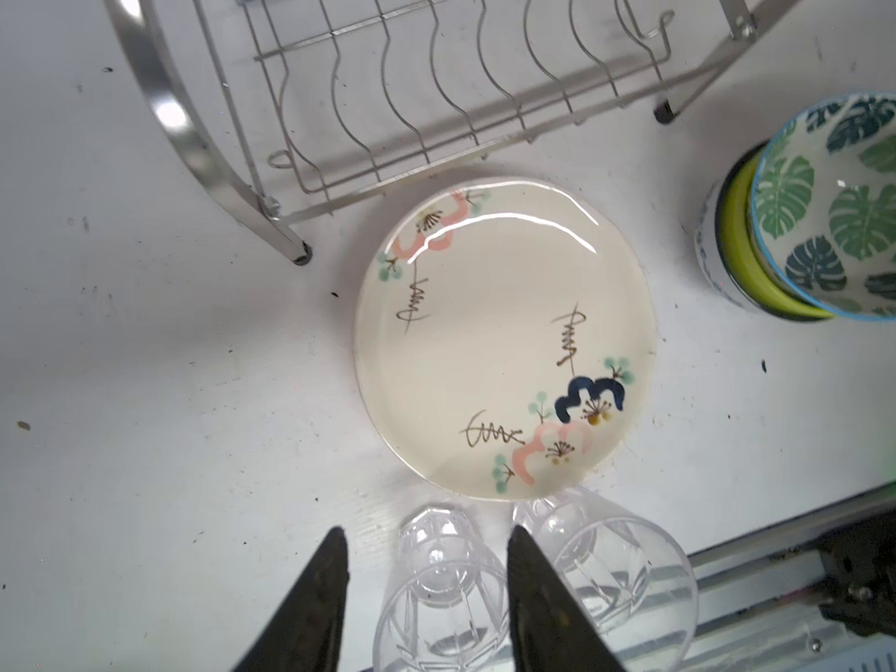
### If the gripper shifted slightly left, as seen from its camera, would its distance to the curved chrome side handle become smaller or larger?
smaller

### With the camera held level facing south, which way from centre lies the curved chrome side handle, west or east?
east

